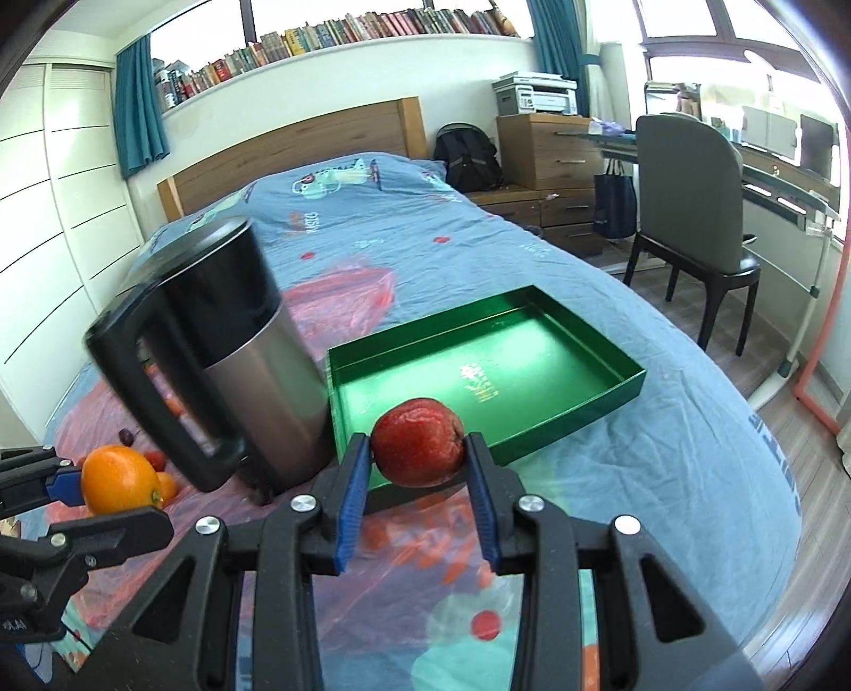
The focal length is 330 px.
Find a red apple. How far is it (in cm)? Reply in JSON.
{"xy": [418, 440], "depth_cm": 10.5}
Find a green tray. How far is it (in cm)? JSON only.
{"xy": [524, 372], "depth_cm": 34.5}
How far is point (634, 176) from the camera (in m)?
1.273
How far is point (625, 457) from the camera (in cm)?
23.3
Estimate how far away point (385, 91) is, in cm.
132.6
